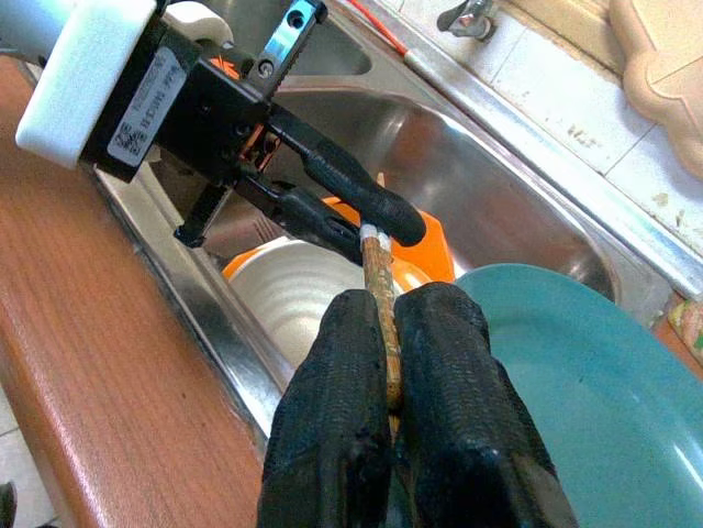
Does the ribbed white bowl near <289, 289> sit beyond the 0.8 m mark from the camera? True or false?
Answer:
False.
I want to know how far the surface at <569, 246> is from the camera. In m, please.
Answer:
The surface at <569, 246> appears at a camera distance of 0.443 m.
Along the viewing direction, how far away is the surface at <391, 326>? In m, please.
Answer:
In camera coordinates, the surface at <391, 326> has a depth of 0.093 m.
Depth to the surface at <169, 354>, please. In m, please.
Answer:
From where the picture was taken, the surface at <169, 354> is about 0.211 m away.
does the camera sit more than 0.3 m from the surface at <592, 99>
True or false?
Answer:
True.
